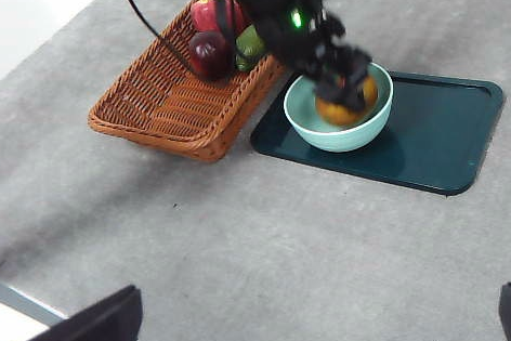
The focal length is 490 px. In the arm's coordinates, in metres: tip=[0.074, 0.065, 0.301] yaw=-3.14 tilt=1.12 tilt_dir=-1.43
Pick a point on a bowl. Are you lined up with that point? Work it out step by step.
Bowl: pixel (325, 135)
Going straight down, the gripper lands: below the image
Offset right in the image ≈ -0.057 m
Offset up in the image ≈ 0.307 m
Image right, in the arm's axes = (cos(yaw), sin(yaw)) = (cos(-3.14), sin(-3.14)) = (-1.000, -0.002)
Image up, in the arm's axes = (-sin(yaw), cos(yaw)) = (0.002, -1.000)
Move = offset right × image right + offset up × image up = -0.057 × (-1.000, -0.002) + 0.307 × (0.002, -1.000) = (0.058, -0.307) m
New position = tip + move = (0.074, 0.065) + (0.058, -0.307) = (0.132, -0.242) m
Length of the move = √(0.058² + (-0.307)²) = 0.312 m
Lined up (within 0.02 m)? 0.312 ≥ 0.02, so no
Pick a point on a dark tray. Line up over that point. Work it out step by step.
Dark tray: pixel (431, 146)
Going straight down, the gripper lands: below the image
Offset right in the image ≈ 0.047 m
Offset up in the image ≈ 0.320 m
Image right, in the arm's axes = (cos(yaw), sin(yaw)) = (cos(-3.14), sin(-3.14)) = (-1.000, -0.002)
Image up, in the arm's axes = (-sin(yaw), cos(yaw)) = (0.002, -1.000)
Move = offset right × image right + offset up × image up = 0.047 × (-1.000, -0.002) + 0.320 × (0.002, -1.000) = (-0.046, -0.320) m
New position = tip + move = (0.074, 0.065) + (-0.046, -0.320) = (0.028, -0.255) m
Length of the move = √((-0.046)² + (-0.320)²) = 0.323 m
Lined up to begin with (within 0.02 m)? 0.323 ≥ 0.02, so no
